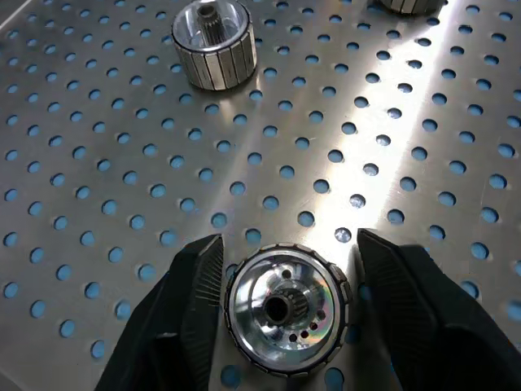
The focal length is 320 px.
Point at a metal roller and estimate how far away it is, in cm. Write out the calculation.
Position in the image: (212, 32)
Edge pixels: (177, 49), (253, 39)
Size in the image = √((253 − 177)² + (49 − 39)²) = 77 px
Real size ≈ 3.4 cm
Distance from the camera = focal length × real size ÷ size in the image = 320 × 3.4 ÷ 77 = 14.1 cm
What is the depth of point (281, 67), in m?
0.156
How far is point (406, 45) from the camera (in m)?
0.155
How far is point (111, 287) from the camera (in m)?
0.120
